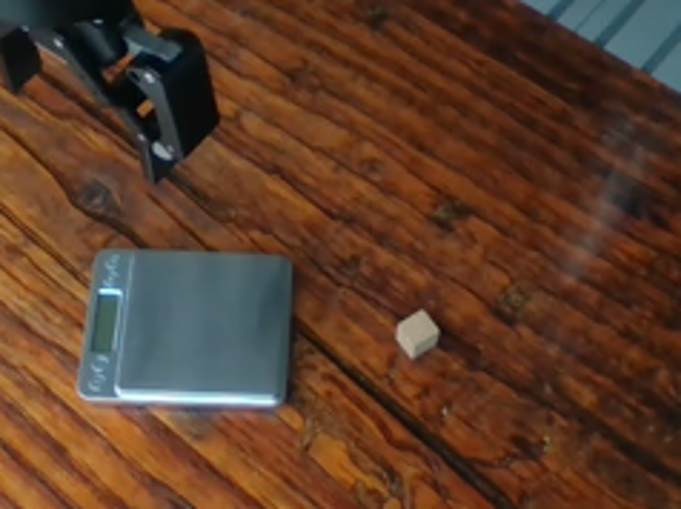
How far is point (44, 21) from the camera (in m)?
0.528
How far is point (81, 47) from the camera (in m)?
0.565
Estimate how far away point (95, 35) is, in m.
0.549
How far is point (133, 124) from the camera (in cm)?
58.7
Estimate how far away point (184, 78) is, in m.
0.554
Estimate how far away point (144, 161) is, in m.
0.613
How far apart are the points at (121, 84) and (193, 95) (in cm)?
3.7
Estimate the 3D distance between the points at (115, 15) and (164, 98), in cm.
3.9
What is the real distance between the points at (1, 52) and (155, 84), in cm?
12.7
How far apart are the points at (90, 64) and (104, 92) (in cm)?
1.4
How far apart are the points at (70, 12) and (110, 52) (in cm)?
3.1
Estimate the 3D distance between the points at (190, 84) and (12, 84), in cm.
13.7
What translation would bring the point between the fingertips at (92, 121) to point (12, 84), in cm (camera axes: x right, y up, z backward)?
-4.1, 1.9, -0.5
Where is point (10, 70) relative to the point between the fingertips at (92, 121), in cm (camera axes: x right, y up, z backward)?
-4.0, 2.5, 0.3
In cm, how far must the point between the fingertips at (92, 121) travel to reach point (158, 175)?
5.1
